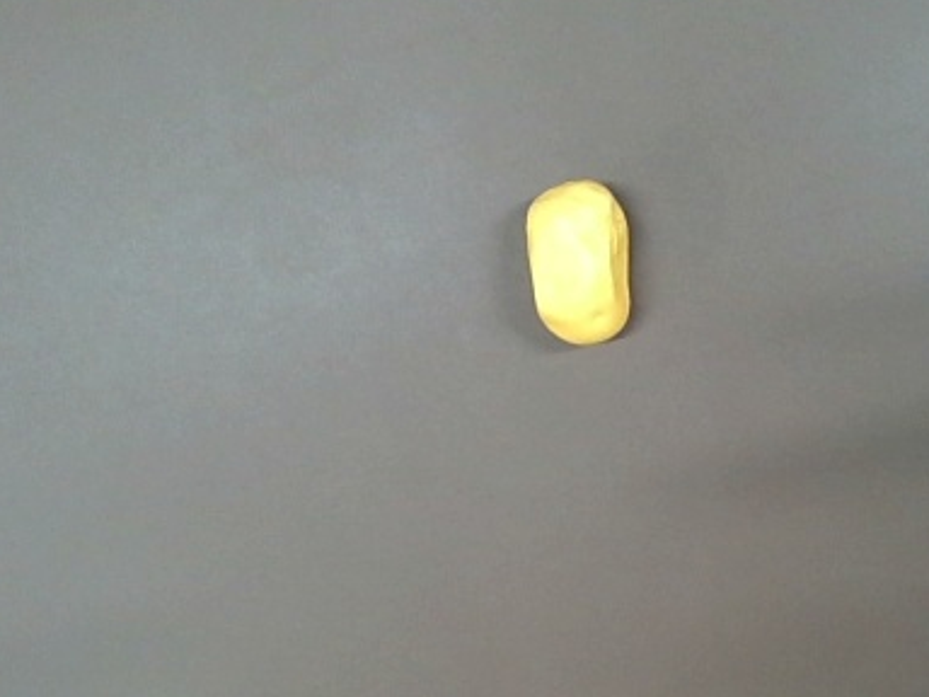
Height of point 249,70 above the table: 0.0 centimeters.
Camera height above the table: 58.0 centimeters.
